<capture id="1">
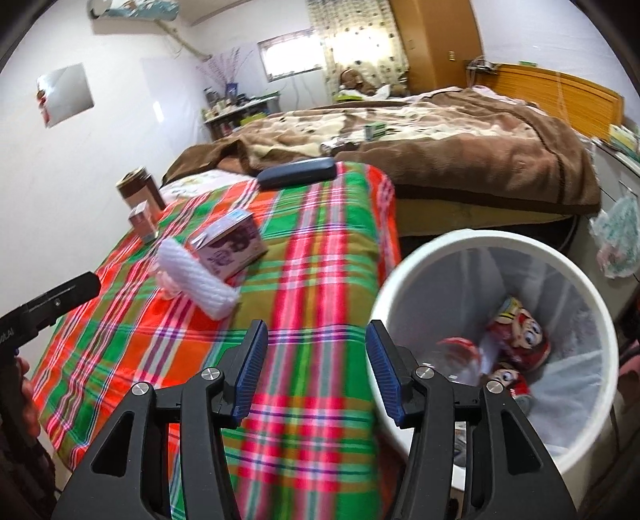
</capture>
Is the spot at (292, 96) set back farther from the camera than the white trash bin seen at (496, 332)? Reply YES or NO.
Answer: YES
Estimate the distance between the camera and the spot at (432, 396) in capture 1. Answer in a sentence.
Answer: That's 6.3 centimetres.
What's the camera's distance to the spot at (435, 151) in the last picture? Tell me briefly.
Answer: 54.5 centimetres or so.
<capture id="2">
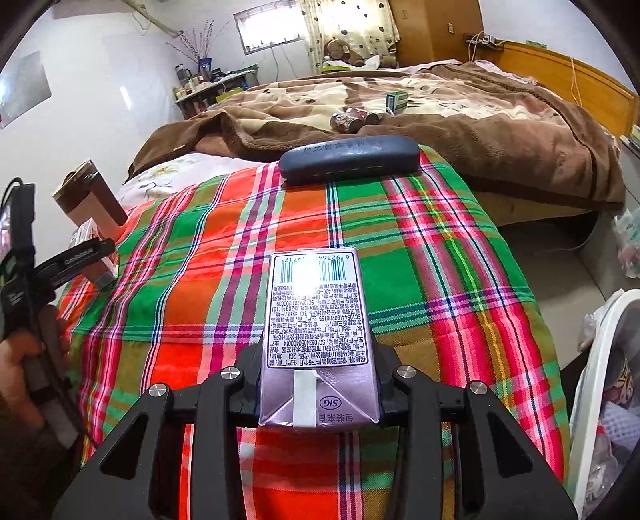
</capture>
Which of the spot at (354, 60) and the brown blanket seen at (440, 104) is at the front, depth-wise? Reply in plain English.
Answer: The brown blanket seen at (440, 104), by the look of it.
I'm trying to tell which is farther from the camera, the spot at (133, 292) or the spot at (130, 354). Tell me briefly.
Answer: Looks like the spot at (133, 292).
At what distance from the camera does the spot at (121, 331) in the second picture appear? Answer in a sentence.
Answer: It's about 16.5 centimetres away.
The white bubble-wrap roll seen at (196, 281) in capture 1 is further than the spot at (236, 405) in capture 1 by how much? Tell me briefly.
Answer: Looks like 13.8 centimetres.
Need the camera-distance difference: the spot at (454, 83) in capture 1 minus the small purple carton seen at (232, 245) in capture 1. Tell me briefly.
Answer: by 108.3 centimetres
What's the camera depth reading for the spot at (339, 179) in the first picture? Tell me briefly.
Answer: Depth: 38.4 centimetres.
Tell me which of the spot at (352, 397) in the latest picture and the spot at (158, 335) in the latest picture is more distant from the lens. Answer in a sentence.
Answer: The spot at (158, 335) in the latest picture is deeper.
